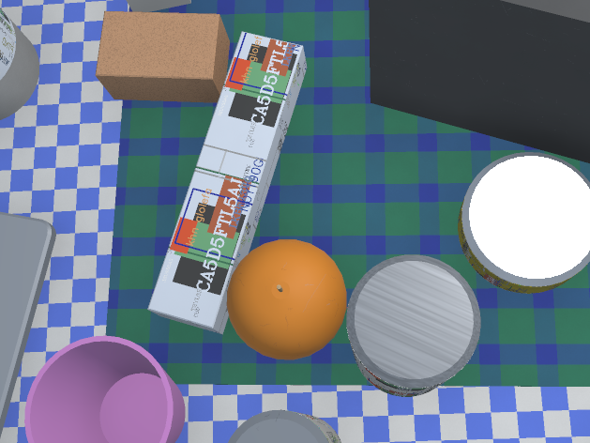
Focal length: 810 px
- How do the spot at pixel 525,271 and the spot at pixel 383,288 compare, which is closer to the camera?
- The spot at pixel 383,288.
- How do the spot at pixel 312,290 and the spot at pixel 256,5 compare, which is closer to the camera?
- The spot at pixel 312,290.
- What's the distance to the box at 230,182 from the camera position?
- Around 51.5cm.
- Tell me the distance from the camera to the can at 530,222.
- Around 49.0cm.
